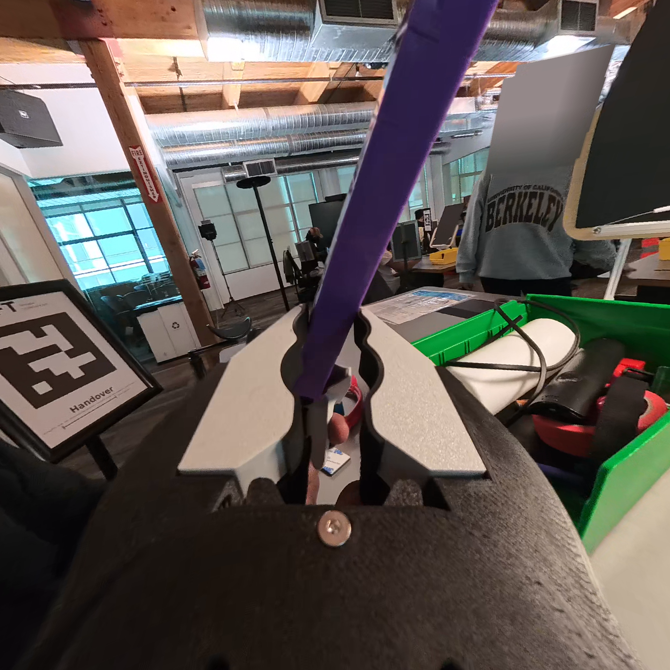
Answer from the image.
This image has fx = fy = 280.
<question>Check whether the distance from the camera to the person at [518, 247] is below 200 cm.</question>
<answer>yes</answer>
